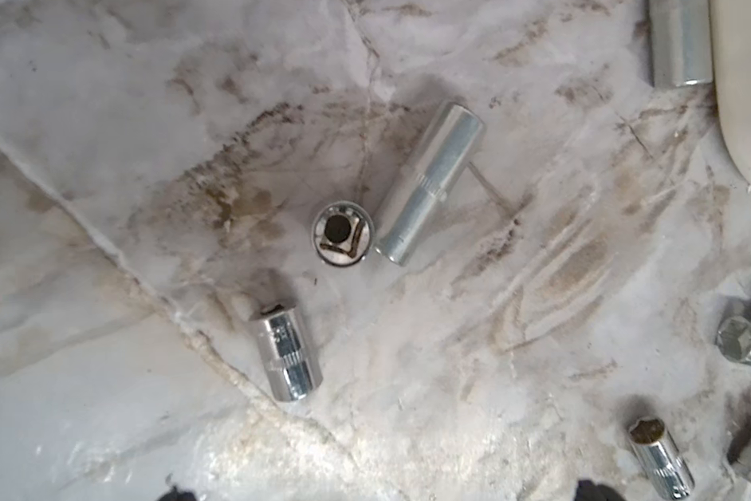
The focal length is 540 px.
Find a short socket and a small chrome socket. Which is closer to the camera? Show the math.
Short socket: pixel (288, 357), depth: about 15.4 cm
Small chrome socket: pixel (655, 449), depth: about 18.3 cm
Comparison: 15.4 < 18.3
Answer: short socket
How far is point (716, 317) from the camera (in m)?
0.20
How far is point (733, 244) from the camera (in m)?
0.20
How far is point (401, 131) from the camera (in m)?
0.17
